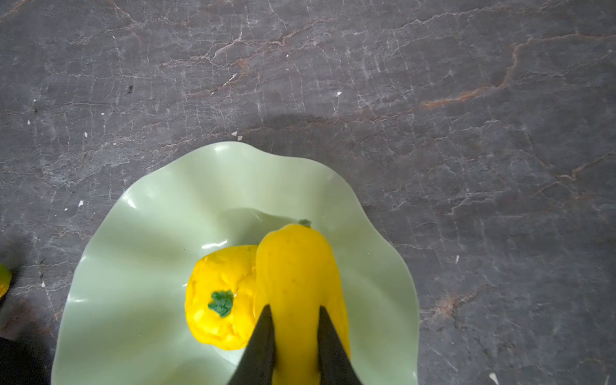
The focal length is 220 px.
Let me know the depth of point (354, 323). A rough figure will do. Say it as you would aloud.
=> Six inches.
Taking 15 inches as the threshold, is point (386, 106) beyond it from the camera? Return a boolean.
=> False
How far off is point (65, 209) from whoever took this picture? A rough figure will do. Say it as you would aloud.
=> Nine inches.
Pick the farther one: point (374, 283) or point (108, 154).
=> Point (108, 154).
